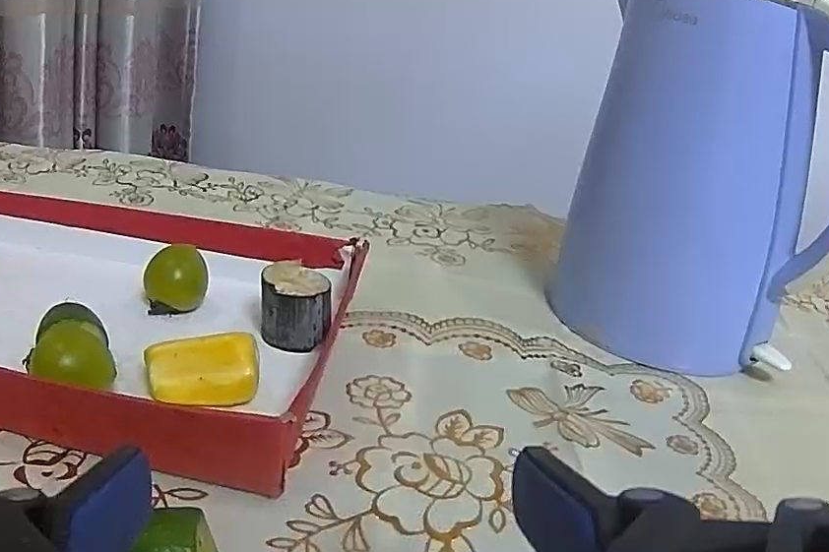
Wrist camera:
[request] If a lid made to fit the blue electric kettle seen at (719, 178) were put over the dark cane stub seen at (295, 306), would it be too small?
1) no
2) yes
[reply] 1
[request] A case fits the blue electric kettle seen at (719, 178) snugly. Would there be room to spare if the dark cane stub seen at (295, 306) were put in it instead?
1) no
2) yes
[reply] 2
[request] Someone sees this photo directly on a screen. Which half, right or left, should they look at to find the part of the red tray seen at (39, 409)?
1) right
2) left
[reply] 2
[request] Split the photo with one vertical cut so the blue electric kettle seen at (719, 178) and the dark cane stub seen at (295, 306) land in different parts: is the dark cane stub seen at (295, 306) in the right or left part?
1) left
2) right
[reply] 1
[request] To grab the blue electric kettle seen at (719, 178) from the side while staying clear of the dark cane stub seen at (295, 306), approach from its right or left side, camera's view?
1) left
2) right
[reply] 2
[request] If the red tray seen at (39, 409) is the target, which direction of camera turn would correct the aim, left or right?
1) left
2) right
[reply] 1
